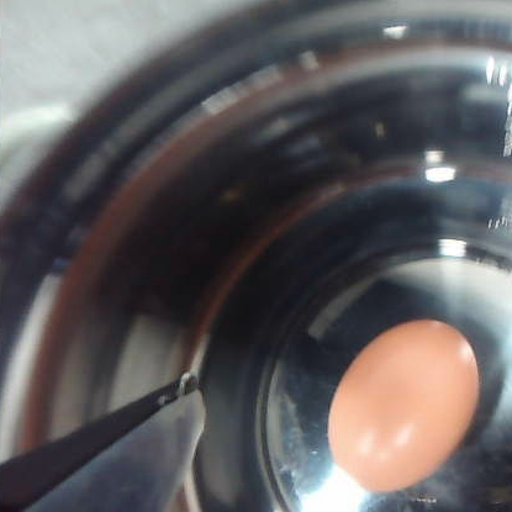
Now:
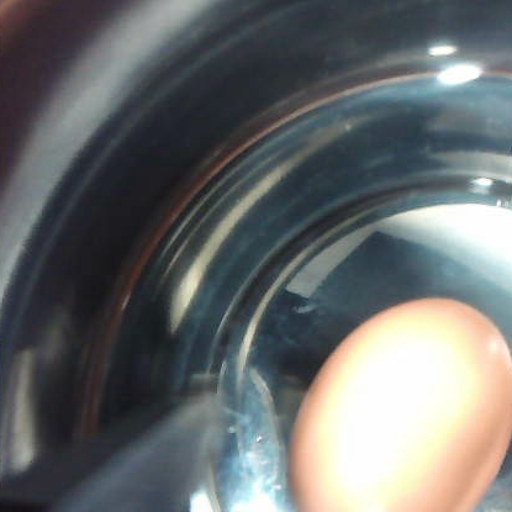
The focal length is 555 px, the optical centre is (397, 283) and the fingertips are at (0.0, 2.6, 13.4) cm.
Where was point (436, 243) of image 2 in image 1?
[422, 286]
